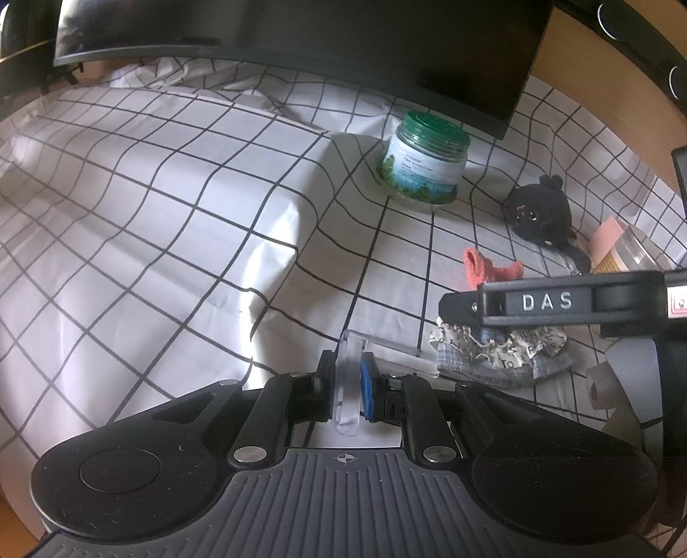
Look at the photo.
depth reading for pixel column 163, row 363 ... 14.4 cm
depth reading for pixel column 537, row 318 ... 11.2 cm
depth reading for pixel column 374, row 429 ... 14.4 cm
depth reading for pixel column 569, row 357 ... 21.1 cm
